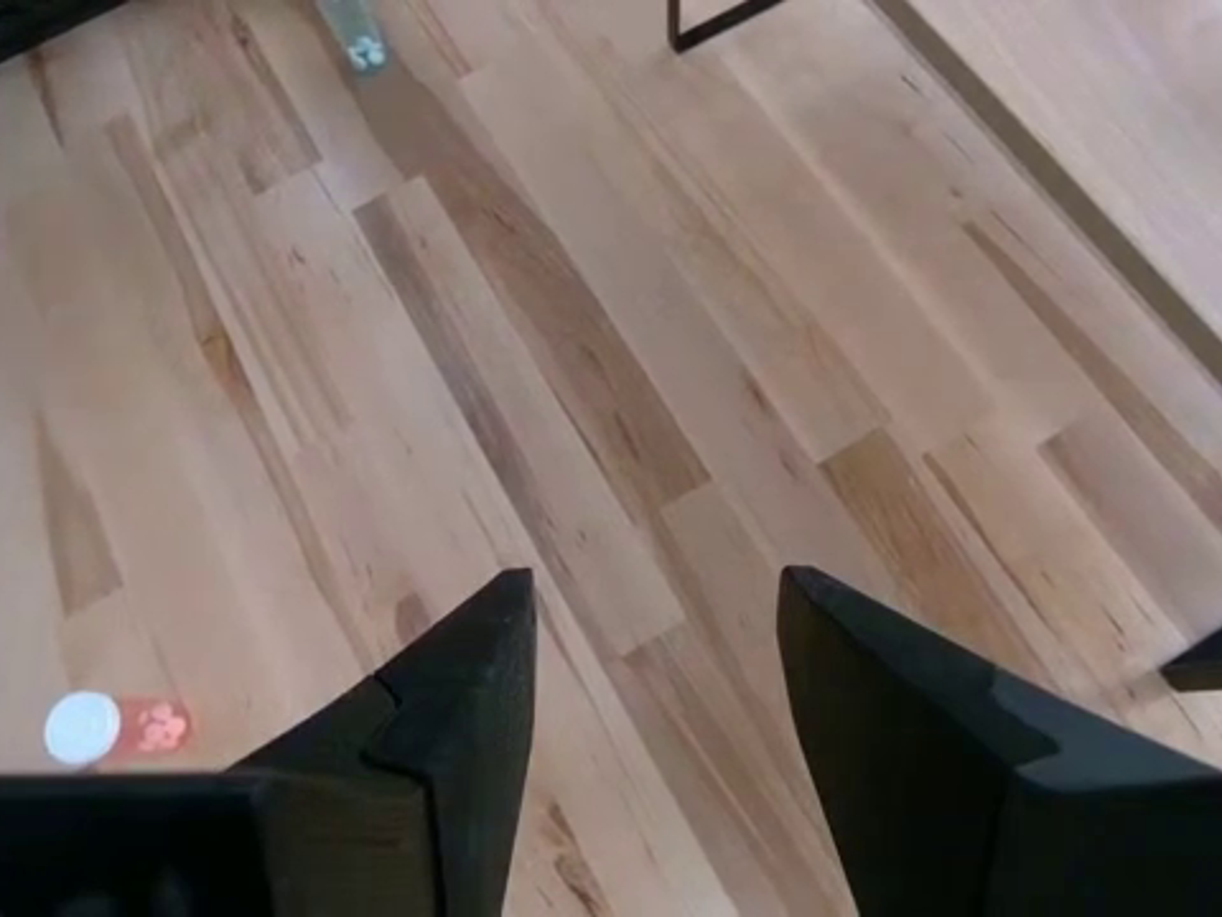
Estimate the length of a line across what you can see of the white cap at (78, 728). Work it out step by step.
Actual size ≈ 2.8 cm
Endpoints: (47, 728), (120, 728)
Size in the image = 120 − 47 = 73 px
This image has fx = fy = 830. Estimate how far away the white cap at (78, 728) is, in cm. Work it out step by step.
Depth = focal length × actual size ÷ size in the image = 830 × 2.8 ÷ 73 = 31.8 cm
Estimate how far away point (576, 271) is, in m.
0.425
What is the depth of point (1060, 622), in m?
0.356
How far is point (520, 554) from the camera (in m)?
0.383
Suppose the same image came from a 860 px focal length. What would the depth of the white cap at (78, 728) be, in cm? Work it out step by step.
Depth = focal length × actual size ÷ size in the image = 860 × 2.8 ÷ 73 = 33.0 cm
